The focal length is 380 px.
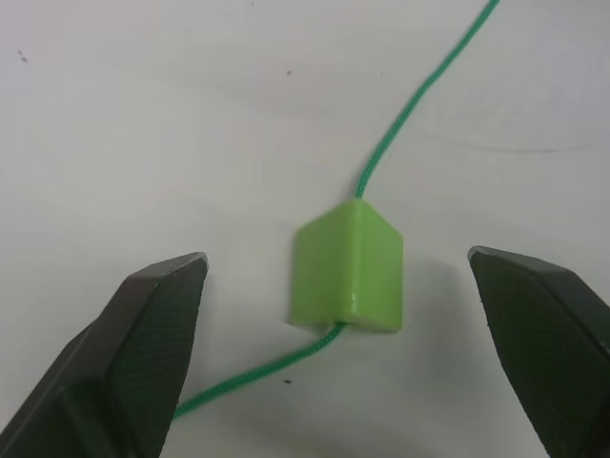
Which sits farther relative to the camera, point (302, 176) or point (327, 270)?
point (302, 176)

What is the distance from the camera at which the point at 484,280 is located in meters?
0.089

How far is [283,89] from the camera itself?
0.444 feet

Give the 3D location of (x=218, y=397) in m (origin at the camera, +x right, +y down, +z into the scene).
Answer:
(-0.022, 0.043, 0.093)

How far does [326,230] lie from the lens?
95mm

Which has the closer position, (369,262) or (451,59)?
(369,262)

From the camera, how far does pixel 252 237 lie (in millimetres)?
113

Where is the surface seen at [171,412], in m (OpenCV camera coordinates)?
(-0.027, 0.037, 0.073)

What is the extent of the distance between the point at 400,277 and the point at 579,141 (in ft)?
0.273

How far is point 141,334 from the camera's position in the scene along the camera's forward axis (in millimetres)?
62

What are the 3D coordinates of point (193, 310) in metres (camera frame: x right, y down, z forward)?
(-0.026, 0.019, 0.086)

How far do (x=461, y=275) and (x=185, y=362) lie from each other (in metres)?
0.075

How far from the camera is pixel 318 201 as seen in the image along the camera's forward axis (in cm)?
11.7

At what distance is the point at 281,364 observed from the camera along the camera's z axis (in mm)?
96

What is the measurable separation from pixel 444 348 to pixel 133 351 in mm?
71

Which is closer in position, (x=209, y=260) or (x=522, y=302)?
(x=522, y=302)

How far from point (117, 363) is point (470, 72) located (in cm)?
14.1

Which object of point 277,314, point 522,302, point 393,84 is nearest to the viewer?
point 522,302

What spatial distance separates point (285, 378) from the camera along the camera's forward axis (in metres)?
0.096

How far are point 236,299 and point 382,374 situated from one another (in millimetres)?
44

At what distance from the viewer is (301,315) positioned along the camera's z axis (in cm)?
9.4

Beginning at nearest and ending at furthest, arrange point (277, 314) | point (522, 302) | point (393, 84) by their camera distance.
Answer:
point (522, 302) → point (277, 314) → point (393, 84)
